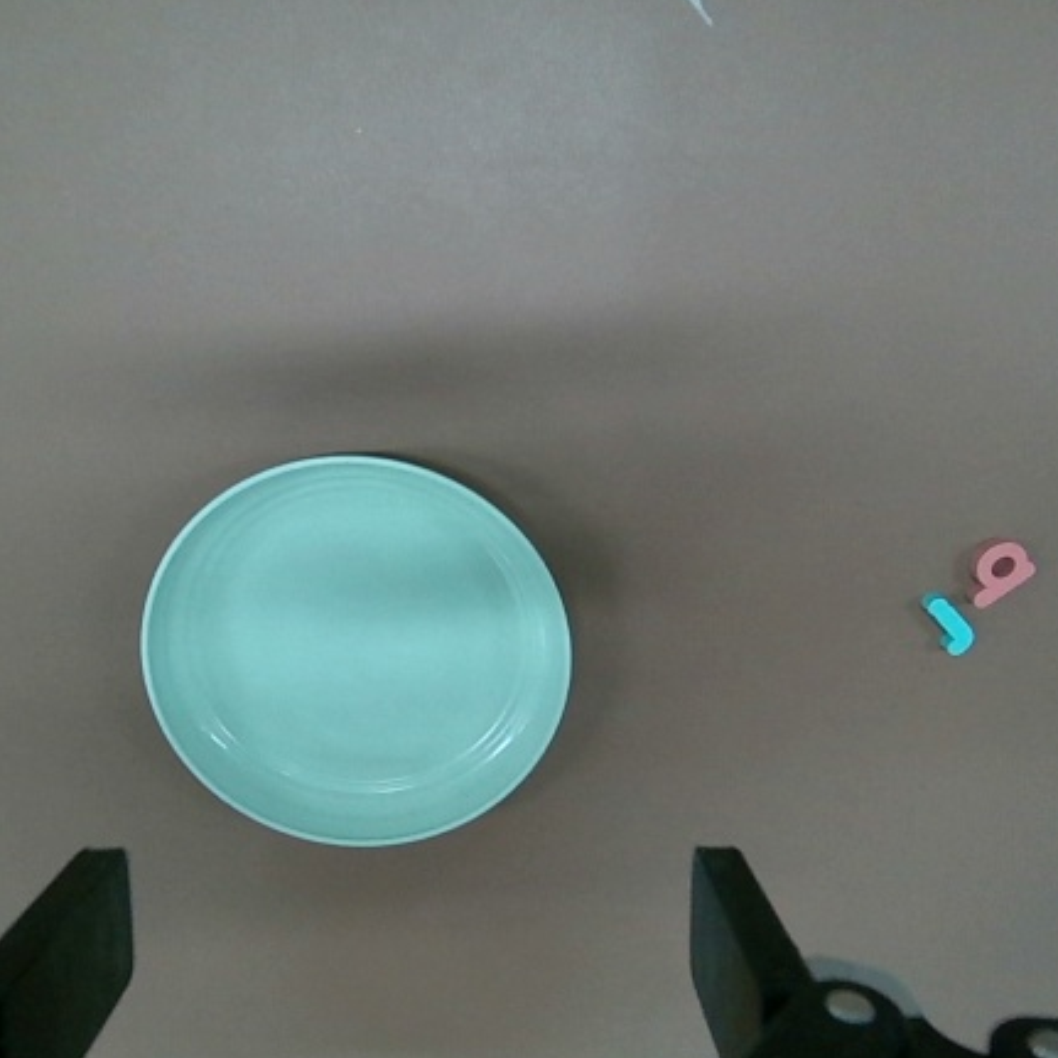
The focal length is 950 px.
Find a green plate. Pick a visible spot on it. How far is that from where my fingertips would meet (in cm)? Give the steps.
Where the fingertips would meet: at (414, 868), depth ≈ 16.4 cm
Green plate: at (354, 639), depth ≈ 45.9 cm
Forward = object depth − fingertip depth = 45.9 − 16.4 = 29.5 cm
Right of the fingertips ≈ -4.7 cm
Down from the fingertips ≈ 0.1 cm
Straight-line distance = √(forward² + right² + down²) = √(29.5² + (-4.7)² + 0.1²) = 29.9 cm
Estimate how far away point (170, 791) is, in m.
0.487
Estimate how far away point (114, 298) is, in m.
0.418
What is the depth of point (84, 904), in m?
0.132
